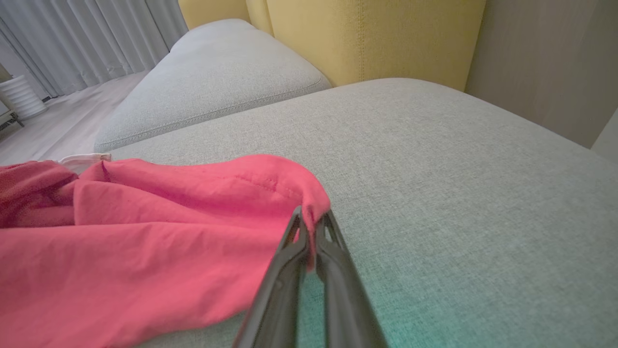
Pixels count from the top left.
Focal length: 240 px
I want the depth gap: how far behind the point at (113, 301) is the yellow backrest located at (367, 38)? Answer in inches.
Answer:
13.0 inches
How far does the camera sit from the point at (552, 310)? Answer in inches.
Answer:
4.3 inches
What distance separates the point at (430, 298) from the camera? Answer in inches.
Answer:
4.8 inches
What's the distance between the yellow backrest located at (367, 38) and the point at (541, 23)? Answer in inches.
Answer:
12.3 inches
